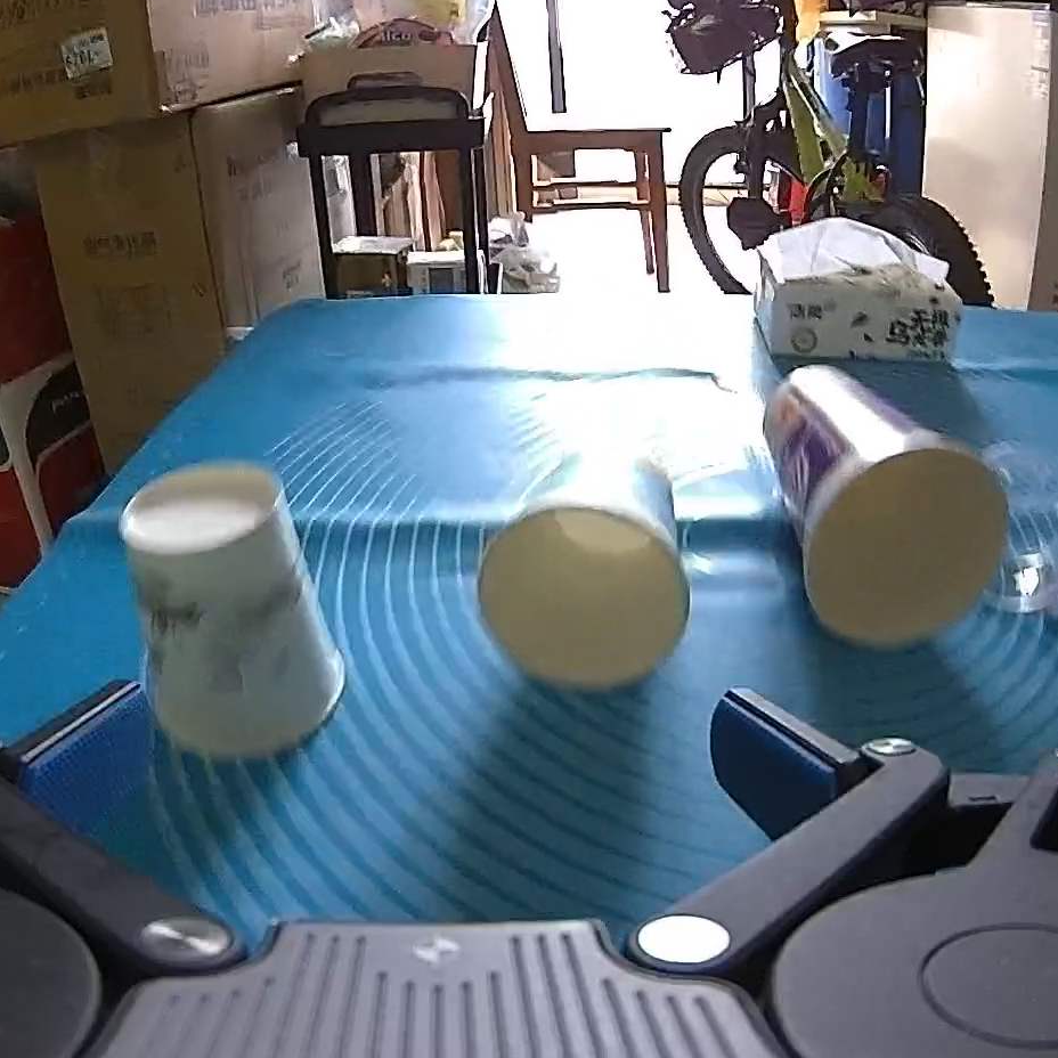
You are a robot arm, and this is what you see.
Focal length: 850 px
Q: If sunlight bounced off a mirror at the purple-printed cup at (882, 519) and landed on the white patterned cup at (226, 618), which way in the frame would the reflected light travel, left or right? Format: JSON
A: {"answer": "left"}
Q: The gripper is over the white patterned cup at (226, 618) and must go to the blue-banded cup at (585, 587). Which way across the image should it move, left or right? Format: JSON
A: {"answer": "right"}
Q: If you nudge a selection box from the purple-printed cup at (882, 519) to the blue-banded cup at (585, 587) on this image using arrow keys, do you press left or right? Format: JSON
A: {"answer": "left"}
Q: Suppose a half-photo thumbnail must include the tissue box at (857, 309). Which half, right or left, should it show? Format: JSON
A: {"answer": "right"}
Q: If the image is split into two equal columns numbered 0 and 1 from the left, which holds the tissue box at (857, 309), column 1 or column 0? Format: JSON
A: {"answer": "column 1"}
